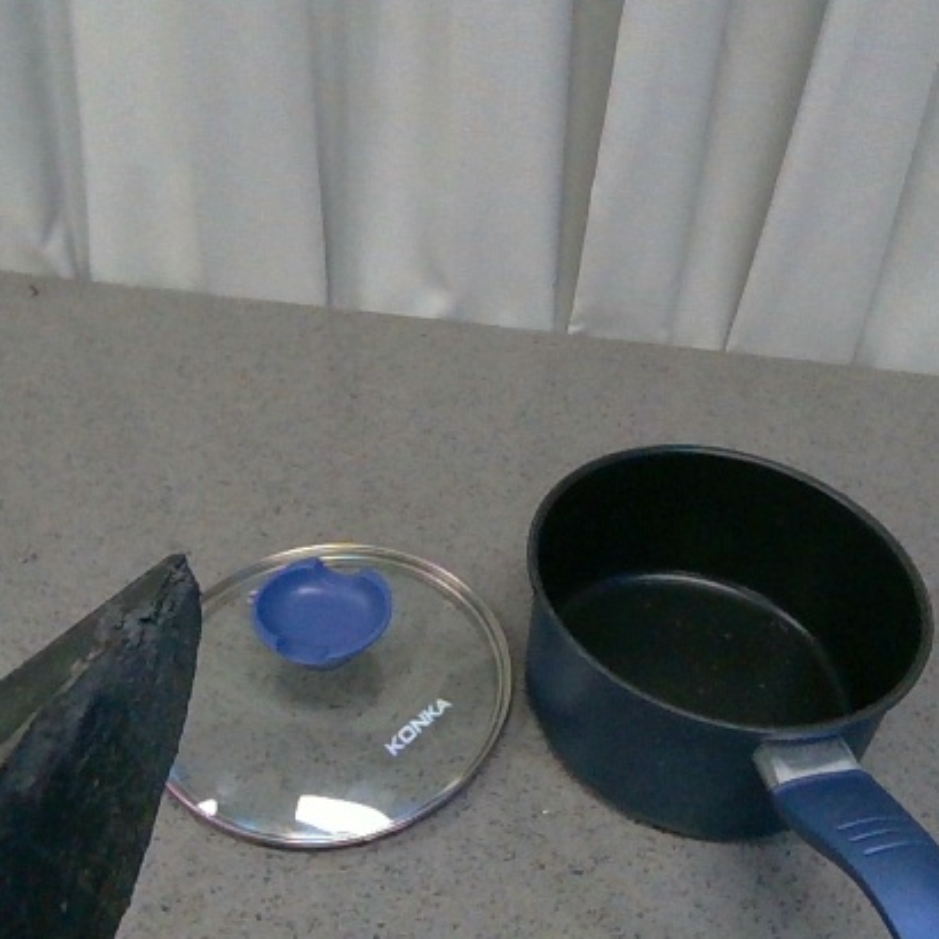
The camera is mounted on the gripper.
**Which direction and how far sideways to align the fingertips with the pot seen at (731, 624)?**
Right by 4.5 in.

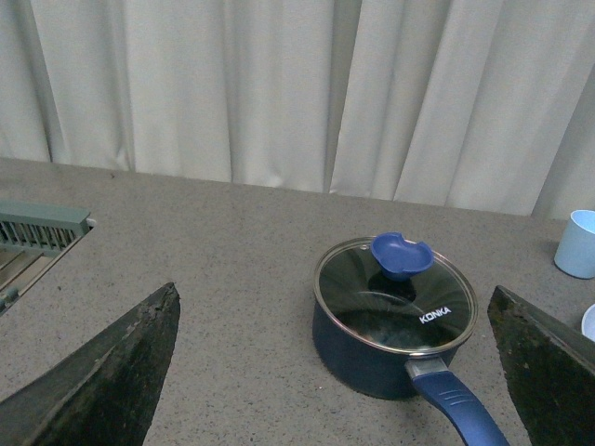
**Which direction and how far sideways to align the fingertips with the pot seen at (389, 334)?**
Right by 2.9 in.

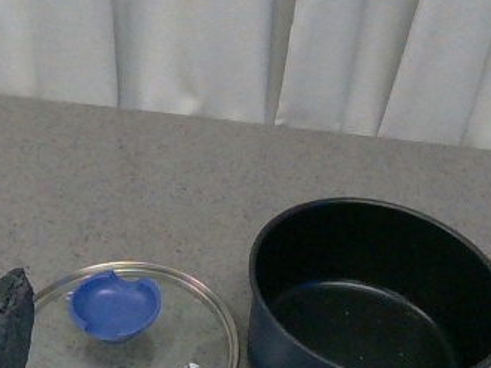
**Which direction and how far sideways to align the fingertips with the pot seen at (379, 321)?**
Right by 4.4 in.

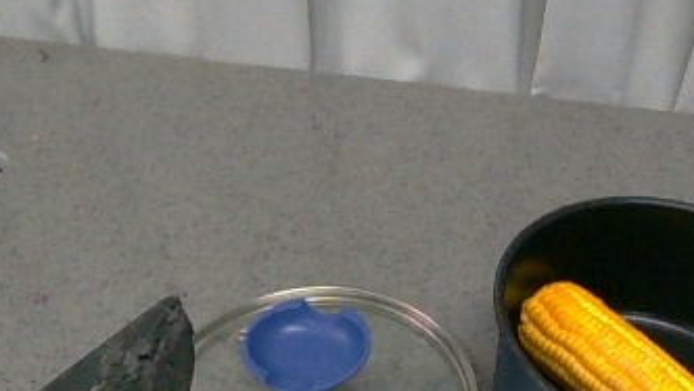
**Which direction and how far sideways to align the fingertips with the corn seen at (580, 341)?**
Right by 2.0 in.

